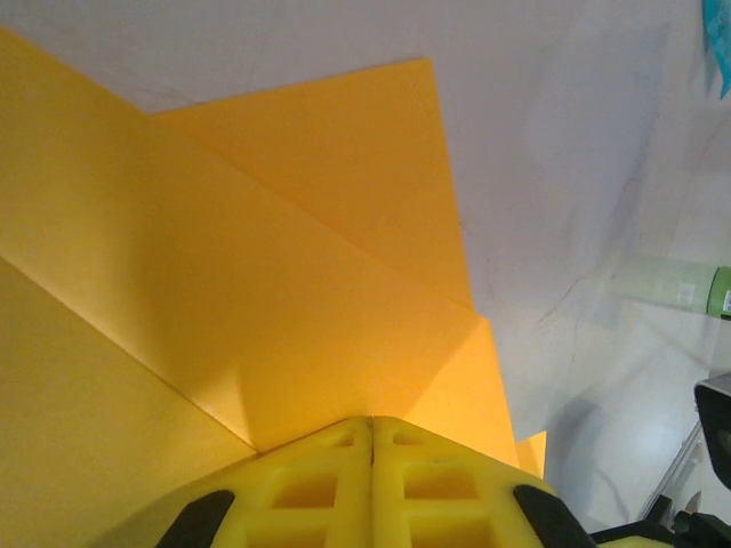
Give the two-axis move, ignoring depth, that centers the gripper on the paper at pixel column 286, row 263. A rough figure will do. Use a full sentence.

The lateral and vertical move bringing the gripper in line with the paper at pixel column 286, row 263 is 1 cm left and 4 cm up.

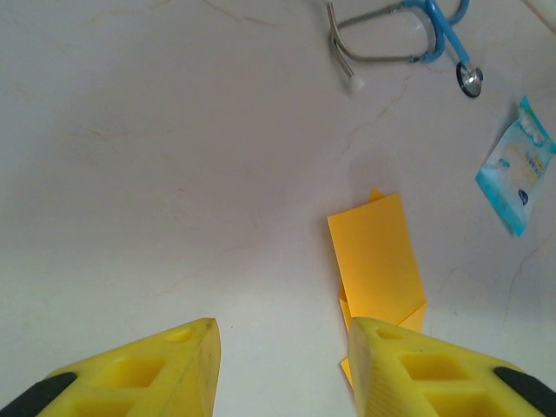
Give the two-axis move, ignoring depth, that centers the gripper on the stethoscope at pixel column 439, row 22. A rough figure will do. Use a full sentence.

The lateral and vertical move bringing the gripper in line with the stethoscope at pixel column 439, row 22 is 17 cm right and 9 cm up.

